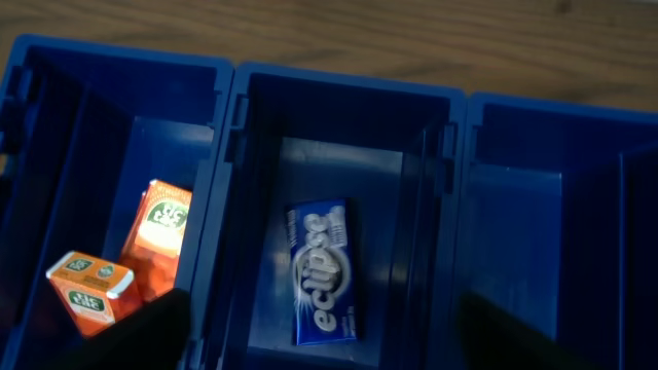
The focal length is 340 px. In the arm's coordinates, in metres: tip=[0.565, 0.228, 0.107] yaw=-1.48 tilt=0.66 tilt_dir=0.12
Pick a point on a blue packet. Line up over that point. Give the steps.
Blue packet: pixel (324, 269)
Going straight down, the gripper lands at: (331, 269)
Offset right in the image: about -0.003 m
Offset up in the image: about -0.001 m
Image right, in the arm's axes = (cos(yaw), sin(yaw)) = (cos(-1.48), sin(-1.48)) = (0.091, -0.996)
Image up, in the arm's axes = (-sin(yaw), cos(yaw)) = (0.996, 0.091)
Move = offset right * image right + offset up * image up = -0.003 * (0.091, -0.996) + (-0.001) * (0.996, 0.091) = (-0.001, 0.003) m
Goal = tip + move = (0.565, 0.228) + (-0.001, 0.003) = (0.564, 0.231) m
Length of the move = sqrt((-0.001)^2 + 0.003^2) = 0.003 m
Lined up already (within 0.02 m)? 0.003 < 0.02, so yes
